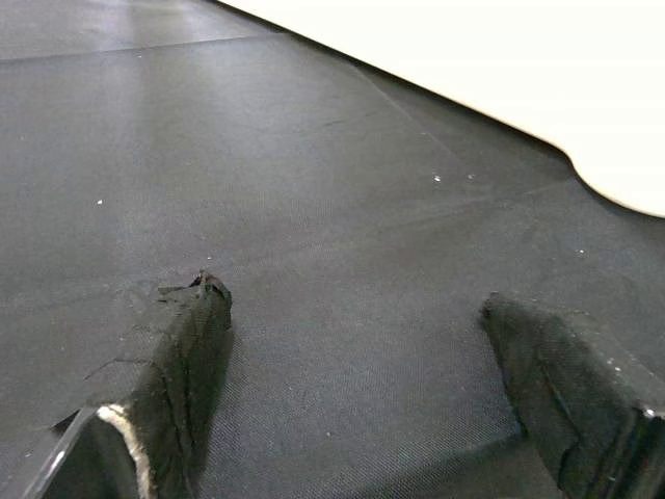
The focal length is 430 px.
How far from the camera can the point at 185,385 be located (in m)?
0.07

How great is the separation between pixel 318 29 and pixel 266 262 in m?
0.22

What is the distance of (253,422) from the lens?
9.2cm

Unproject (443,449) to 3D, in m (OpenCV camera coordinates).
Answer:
(0.022, 0.043, 0.090)

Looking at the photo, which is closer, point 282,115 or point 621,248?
point 621,248

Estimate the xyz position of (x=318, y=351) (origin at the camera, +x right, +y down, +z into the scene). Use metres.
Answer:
(-0.005, 0.026, 0.107)

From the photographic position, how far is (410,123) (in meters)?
0.22

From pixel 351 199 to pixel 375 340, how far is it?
0.242 ft

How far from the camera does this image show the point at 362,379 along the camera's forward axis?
101 mm

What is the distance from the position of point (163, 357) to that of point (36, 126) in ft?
0.64

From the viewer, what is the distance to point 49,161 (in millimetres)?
178

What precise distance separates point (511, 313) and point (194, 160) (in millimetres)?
146

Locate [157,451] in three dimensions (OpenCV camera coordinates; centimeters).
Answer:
(-2.7, 3.1, 6.4)

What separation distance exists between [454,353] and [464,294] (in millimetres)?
23

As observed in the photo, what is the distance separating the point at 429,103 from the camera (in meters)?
0.24

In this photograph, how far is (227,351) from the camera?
10.5 cm

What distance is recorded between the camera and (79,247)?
0.14m

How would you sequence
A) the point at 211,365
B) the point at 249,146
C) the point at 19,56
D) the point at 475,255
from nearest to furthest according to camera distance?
the point at 211,365 → the point at 475,255 → the point at 249,146 → the point at 19,56

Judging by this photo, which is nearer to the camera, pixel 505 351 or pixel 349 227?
pixel 505 351

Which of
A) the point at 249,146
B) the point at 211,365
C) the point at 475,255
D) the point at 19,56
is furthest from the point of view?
the point at 19,56

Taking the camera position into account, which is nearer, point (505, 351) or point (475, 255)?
point (505, 351)

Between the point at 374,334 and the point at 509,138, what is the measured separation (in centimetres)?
14.6

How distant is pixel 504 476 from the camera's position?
0.281 ft
